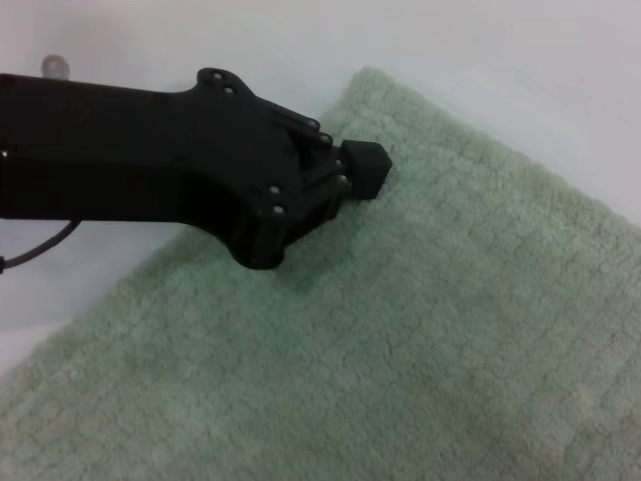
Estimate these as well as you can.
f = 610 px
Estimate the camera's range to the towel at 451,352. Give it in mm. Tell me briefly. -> Somewhere near 219 mm.
